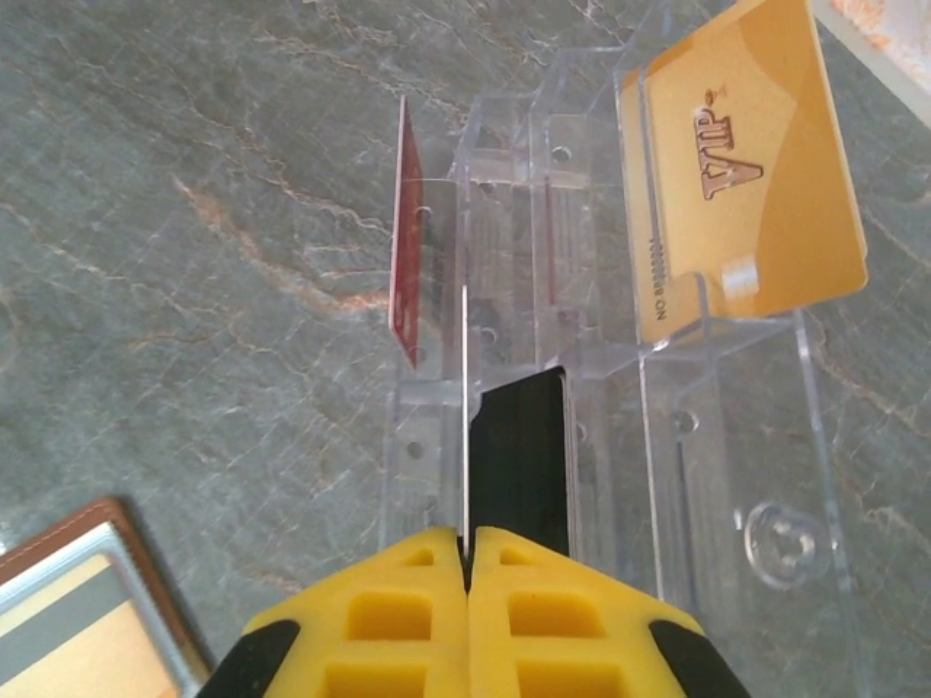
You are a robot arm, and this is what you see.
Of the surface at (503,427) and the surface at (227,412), the surface at (227,412) is lower.
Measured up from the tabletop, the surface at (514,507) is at 60 mm.
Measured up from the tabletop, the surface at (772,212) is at 95 mm.
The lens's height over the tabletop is 215 mm.
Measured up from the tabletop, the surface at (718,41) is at 94 mm.
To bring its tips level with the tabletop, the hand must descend 116 mm.
